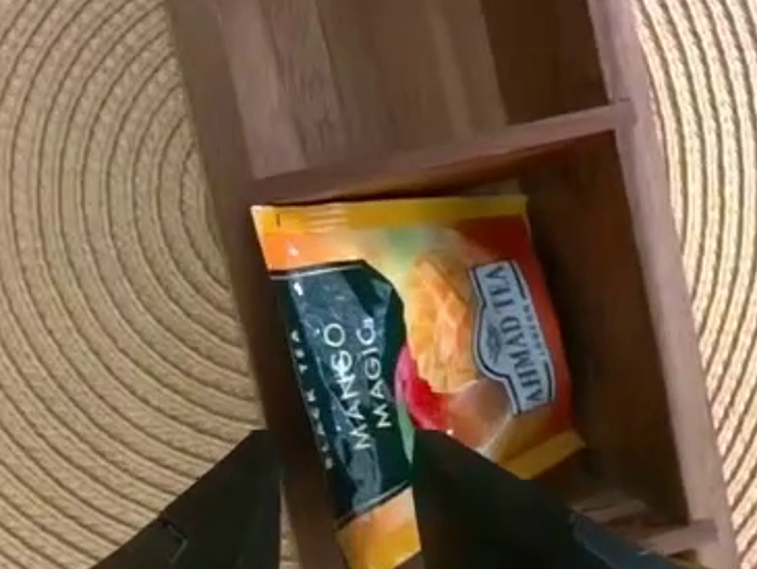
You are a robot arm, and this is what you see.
fingertip-to-yellow-orange tea sachet at <434, 376> lateral offset	16 millimetres right.
fingertip plane to the yellow-orange tea sachet at <434, 376>	24 millimetres.
gripper approach distance the wooden tray at <359, 75>	69 millimetres.
Own-frame vertical fingertip shift toward the wooden tray at <359, 75>	Up.
